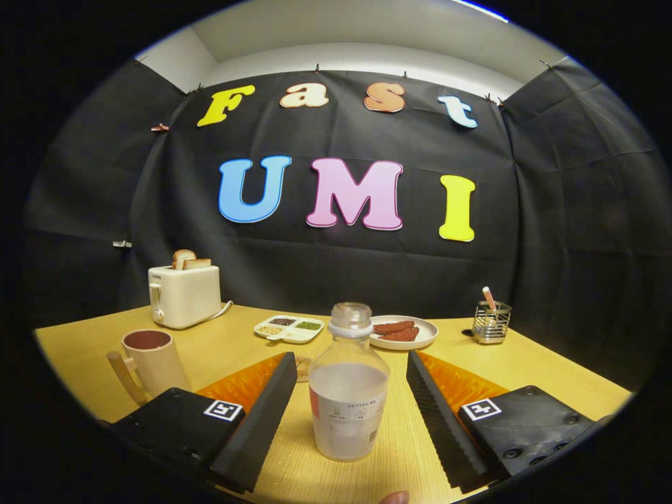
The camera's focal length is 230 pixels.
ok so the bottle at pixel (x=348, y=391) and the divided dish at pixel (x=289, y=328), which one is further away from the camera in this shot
The farther one is the divided dish.
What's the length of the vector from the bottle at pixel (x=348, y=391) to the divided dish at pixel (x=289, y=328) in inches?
Around 13.8 inches.
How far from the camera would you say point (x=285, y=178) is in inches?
31.6 inches, roughly.
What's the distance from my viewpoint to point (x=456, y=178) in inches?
Its depth is about 29.9 inches.
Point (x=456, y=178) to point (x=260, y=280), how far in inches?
Straight line: 33.8 inches.
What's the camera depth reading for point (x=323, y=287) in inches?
That's 30.5 inches.
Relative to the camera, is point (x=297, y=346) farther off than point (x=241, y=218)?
no
